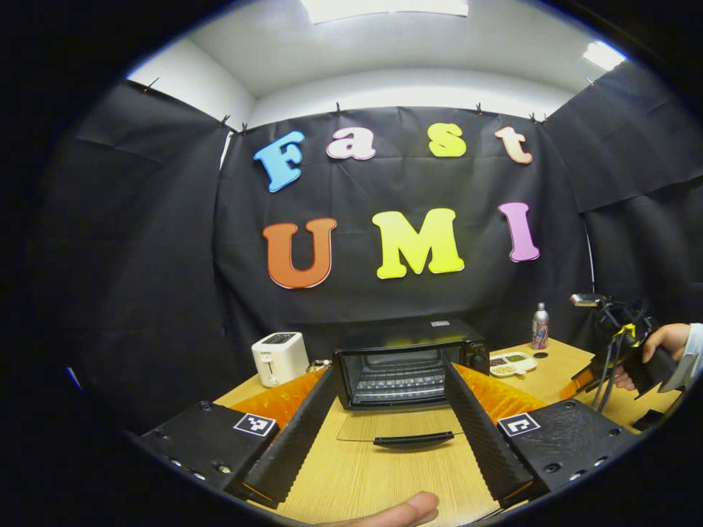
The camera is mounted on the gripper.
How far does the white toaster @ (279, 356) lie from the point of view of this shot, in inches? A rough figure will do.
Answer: 22 in.
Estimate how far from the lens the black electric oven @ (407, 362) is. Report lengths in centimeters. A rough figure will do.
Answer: 60 cm.
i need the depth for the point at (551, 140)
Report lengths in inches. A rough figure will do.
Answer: 29 in.
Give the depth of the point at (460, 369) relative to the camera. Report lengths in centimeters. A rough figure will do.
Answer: 12 cm.
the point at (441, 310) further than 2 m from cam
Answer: No.
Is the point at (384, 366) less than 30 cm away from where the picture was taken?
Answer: No.
